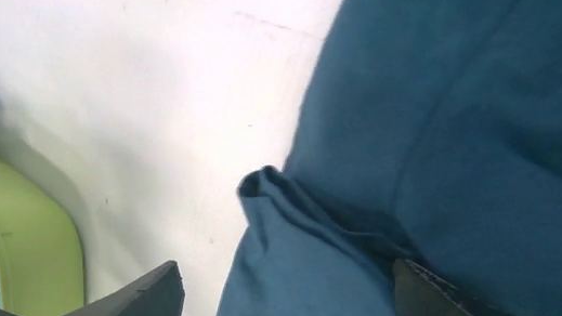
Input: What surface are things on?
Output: A plain white surface
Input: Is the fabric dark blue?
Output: Yes, dark teal-blue
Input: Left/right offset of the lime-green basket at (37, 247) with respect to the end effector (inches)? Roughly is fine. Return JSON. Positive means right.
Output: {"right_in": -8}
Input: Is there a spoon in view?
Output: No, there is no spoon in view.
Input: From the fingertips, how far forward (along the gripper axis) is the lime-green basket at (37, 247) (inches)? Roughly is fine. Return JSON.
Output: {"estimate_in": 5}
